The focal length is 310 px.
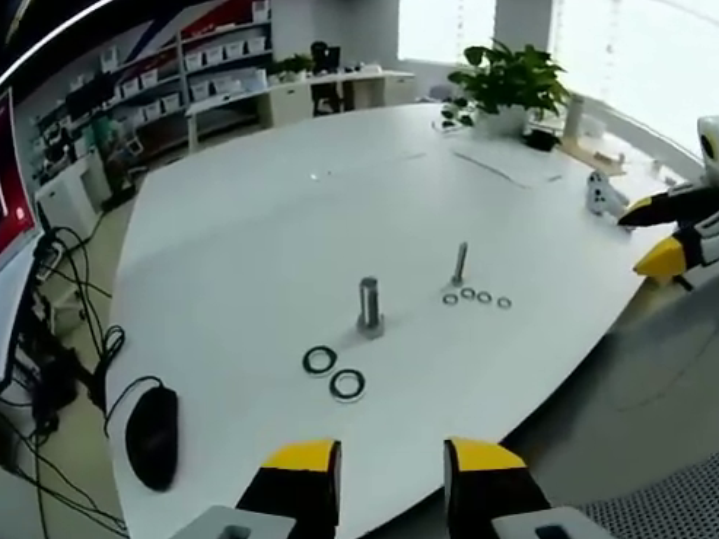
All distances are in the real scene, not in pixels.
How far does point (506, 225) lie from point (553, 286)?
14.9 cm

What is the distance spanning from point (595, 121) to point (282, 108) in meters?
2.501

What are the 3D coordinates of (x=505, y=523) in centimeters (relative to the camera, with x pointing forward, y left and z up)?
(4.6, -3.2, -5.6)

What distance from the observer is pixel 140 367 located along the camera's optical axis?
301 millimetres

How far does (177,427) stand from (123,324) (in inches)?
8.54

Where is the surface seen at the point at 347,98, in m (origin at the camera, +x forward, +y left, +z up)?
(3.508, 0.189, 2.187)

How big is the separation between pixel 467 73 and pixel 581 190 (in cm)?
52.0

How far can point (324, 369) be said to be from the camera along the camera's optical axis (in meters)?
0.294

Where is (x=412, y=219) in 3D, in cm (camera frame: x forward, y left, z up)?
(49.3, -8.4, 8.2)

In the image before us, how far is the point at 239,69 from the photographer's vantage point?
12.585ft

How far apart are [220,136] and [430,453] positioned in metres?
4.748

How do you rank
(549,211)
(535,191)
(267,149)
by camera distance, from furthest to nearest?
(267,149) → (535,191) → (549,211)

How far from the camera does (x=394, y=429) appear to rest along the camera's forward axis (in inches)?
9.58

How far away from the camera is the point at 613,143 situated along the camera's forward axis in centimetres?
115.9

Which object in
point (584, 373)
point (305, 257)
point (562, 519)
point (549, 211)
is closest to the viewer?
point (562, 519)

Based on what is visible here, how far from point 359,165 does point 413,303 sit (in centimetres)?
43.4

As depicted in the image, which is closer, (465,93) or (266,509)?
(266,509)

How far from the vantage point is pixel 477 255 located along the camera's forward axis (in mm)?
416

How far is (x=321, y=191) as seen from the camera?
588mm

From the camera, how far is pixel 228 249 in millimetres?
465

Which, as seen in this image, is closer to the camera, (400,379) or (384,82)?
(400,379)

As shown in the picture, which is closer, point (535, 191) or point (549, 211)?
point (549, 211)

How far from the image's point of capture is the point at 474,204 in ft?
1.729
